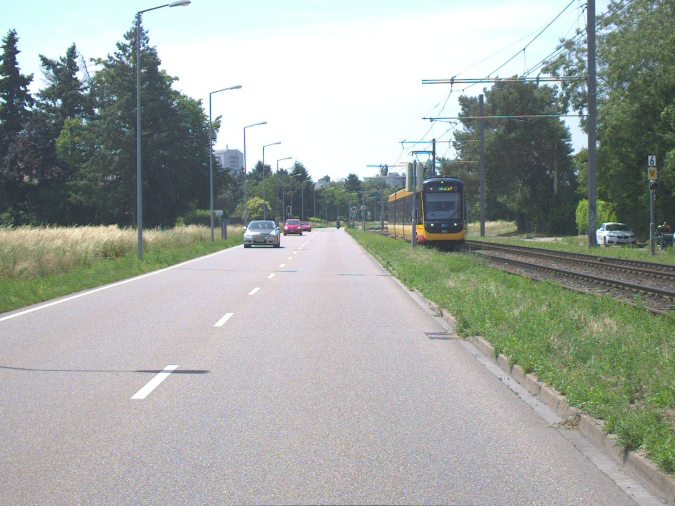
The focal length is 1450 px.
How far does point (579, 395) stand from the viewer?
38.3ft

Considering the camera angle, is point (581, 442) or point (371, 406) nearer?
point (581, 442)

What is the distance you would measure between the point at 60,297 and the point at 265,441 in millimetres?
18325

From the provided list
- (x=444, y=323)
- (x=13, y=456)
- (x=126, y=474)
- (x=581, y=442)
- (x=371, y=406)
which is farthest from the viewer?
(x=444, y=323)

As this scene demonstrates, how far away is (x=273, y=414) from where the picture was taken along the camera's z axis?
11592mm

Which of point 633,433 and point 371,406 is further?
point 371,406

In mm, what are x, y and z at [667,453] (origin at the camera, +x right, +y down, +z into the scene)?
(1916, 1159, 8381)

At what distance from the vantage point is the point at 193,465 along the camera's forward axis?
910 centimetres

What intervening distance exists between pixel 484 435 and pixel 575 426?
0.77 meters

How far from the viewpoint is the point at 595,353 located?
1342 cm

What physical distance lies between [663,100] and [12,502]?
238 feet

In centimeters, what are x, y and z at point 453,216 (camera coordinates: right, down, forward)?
(571, -181, 7137)

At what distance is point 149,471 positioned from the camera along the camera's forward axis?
29.4ft

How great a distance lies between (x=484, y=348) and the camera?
17683mm

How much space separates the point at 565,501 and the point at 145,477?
249 centimetres

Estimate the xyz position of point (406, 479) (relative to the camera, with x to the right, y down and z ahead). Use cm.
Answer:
(42, 137, 883)

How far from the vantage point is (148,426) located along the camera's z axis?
10.8 meters

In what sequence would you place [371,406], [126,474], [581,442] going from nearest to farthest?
[126,474]
[581,442]
[371,406]

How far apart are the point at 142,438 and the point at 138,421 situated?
2.85 ft

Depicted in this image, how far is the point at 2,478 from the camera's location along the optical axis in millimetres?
8595

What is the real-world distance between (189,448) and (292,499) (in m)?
1.91

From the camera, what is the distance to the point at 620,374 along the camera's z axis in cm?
1233
